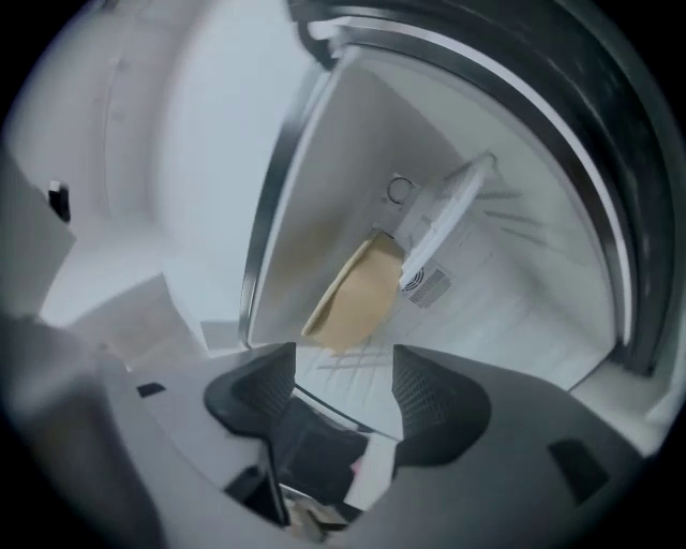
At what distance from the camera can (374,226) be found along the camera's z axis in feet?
1.022

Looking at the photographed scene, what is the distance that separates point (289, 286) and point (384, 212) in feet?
0.712

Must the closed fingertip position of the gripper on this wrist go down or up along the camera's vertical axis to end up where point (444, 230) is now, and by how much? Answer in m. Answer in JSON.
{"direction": "up", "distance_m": 0.086}

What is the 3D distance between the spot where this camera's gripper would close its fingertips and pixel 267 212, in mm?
121

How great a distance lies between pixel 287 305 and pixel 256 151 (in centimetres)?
51.6

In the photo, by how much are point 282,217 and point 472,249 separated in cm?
31.4

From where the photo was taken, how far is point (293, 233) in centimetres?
15.1

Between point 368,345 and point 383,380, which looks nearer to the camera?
point 383,380

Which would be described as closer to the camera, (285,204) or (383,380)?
(285,204)

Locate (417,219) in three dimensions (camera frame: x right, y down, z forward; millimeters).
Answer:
(136, -97, 276)

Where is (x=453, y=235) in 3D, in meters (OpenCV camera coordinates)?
(0.200, -0.066, 0.257)

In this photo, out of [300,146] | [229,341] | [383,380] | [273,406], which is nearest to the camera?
[273,406]

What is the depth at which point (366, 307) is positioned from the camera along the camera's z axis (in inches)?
5.58

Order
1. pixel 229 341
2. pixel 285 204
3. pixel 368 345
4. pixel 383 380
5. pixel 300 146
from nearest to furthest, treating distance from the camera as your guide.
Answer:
pixel 300 146 < pixel 285 204 < pixel 383 380 < pixel 368 345 < pixel 229 341

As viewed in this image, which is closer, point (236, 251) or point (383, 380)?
point (383, 380)

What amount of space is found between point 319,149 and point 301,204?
0.048 m

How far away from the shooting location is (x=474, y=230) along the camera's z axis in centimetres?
23.8

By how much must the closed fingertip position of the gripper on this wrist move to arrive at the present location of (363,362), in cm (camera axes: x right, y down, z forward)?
(5.0, 14.3, 21.1)

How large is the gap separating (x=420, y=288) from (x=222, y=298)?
0.987m

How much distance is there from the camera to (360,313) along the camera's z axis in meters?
0.145

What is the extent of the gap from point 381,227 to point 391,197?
61mm

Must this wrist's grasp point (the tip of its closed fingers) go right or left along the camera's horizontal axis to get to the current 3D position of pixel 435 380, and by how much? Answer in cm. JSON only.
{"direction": "right", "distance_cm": 4.5}

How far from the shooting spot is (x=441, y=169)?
0.603 ft

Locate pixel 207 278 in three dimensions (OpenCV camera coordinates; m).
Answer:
(-0.838, 0.041, 0.822)

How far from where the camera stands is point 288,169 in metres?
0.107

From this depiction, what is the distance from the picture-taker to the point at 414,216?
0.906 feet

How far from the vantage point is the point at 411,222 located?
0.283 metres
